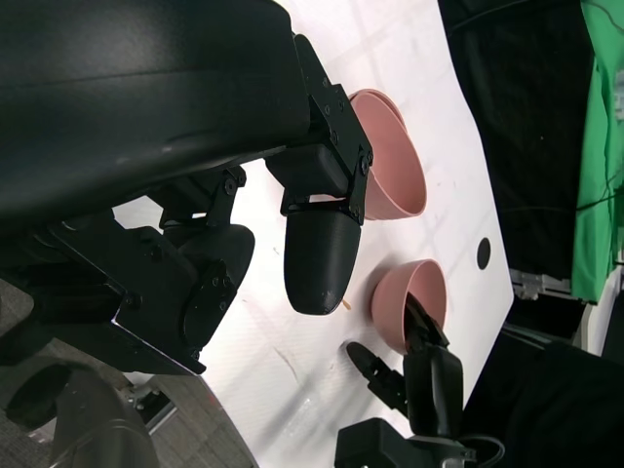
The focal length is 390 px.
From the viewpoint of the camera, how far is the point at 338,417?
434 mm

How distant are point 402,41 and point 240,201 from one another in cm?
30.8

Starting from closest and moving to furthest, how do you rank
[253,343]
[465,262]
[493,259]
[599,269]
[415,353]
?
[253,343] < [415,353] < [465,262] < [493,259] < [599,269]

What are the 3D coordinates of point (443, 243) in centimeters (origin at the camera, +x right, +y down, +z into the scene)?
(18.8, 1.4, 58.0)

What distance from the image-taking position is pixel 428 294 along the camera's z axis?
0.49 metres

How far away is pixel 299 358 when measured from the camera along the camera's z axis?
1.261ft

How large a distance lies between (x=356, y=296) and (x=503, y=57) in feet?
2.22

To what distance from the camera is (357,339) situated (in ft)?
1.47

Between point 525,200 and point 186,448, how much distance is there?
44.17 inches

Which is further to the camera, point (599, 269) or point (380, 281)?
point (599, 269)

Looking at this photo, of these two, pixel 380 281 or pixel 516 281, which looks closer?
pixel 380 281

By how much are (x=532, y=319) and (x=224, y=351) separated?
4.418 feet

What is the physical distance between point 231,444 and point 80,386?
2.499ft

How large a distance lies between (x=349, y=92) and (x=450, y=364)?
303mm

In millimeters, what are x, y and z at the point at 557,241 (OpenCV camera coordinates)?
(627, 19, 1003)

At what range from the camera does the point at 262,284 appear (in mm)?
345

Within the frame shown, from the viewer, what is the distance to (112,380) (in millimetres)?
905

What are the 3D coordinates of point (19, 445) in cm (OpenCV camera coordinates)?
(-53.9, 38.3, 69.5)

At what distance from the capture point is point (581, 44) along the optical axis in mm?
718

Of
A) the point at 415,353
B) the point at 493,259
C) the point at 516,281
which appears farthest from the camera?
the point at 516,281

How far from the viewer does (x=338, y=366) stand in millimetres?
428

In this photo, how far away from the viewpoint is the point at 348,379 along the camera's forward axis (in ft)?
1.45

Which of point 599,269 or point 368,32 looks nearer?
point 368,32
